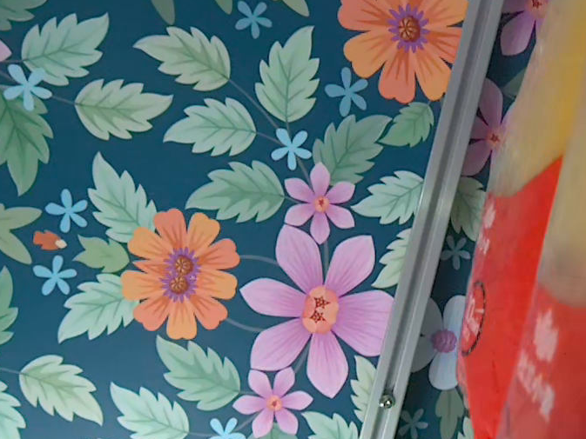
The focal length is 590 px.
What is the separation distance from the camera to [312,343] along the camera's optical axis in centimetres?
57.3

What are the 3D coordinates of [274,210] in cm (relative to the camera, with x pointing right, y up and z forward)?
(-1.2, 0.7, 57.9)

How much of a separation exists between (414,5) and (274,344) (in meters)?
0.317

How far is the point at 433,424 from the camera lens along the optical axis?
558mm

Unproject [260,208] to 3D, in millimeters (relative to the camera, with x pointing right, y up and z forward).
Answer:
(-23, 8, 581)

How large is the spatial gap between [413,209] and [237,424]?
247 millimetres

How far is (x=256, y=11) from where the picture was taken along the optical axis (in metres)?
0.580

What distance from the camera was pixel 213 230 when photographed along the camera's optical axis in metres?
0.587

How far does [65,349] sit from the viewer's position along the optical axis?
607 millimetres

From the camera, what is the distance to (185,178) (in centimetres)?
59.1

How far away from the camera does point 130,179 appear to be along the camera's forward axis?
0.598 m

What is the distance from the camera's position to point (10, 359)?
0.614 m

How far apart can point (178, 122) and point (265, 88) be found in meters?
0.076

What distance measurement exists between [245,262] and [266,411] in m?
0.130

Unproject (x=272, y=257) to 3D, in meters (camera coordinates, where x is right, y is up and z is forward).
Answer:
(-0.015, -0.033, 0.579)

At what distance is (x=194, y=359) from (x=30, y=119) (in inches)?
8.62

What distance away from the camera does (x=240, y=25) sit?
58.3 cm

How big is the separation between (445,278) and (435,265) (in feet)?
0.117
